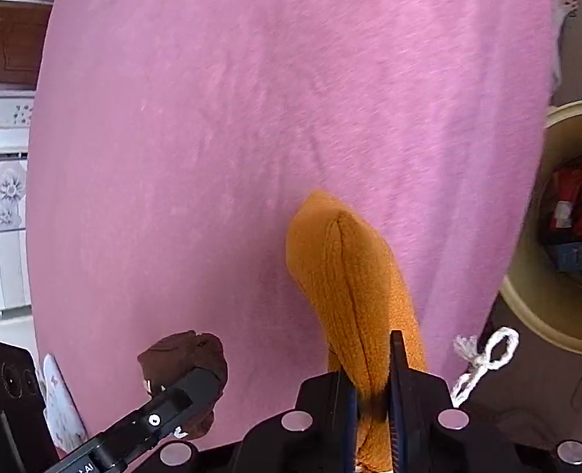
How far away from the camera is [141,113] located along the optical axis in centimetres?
47.6

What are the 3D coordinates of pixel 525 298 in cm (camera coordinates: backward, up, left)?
(-40.7, -7.5, -28.2)

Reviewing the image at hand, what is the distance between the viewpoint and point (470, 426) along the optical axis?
70 millimetres

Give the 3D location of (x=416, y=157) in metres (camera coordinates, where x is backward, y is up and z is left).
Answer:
(-0.235, 0.051, -0.078)

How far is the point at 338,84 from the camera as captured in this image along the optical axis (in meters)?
0.241

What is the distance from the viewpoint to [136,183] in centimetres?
49.7

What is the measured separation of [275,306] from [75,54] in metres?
0.913

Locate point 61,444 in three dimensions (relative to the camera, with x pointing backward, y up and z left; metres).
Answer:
(-1.347, -0.886, 1.081)

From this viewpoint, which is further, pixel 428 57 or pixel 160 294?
pixel 160 294

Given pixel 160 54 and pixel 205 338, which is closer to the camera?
pixel 205 338

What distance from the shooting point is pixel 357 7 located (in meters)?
0.224

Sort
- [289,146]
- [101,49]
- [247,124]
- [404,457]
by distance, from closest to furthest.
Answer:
[404,457]
[289,146]
[247,124]
[101,49]

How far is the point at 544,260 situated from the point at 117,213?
68.4 cm

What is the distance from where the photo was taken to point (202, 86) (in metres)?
0.361

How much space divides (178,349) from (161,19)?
16.73 inches

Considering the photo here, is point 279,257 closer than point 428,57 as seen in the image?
No

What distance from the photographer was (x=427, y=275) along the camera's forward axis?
26.8cm

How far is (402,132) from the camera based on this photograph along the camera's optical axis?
0.233m

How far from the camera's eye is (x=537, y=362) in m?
0.591

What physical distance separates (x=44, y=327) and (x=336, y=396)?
1.856m

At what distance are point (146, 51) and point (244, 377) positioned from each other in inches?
16.76

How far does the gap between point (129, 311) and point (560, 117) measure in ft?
2.103

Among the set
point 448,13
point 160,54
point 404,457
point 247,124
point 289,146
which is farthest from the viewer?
point 160,54
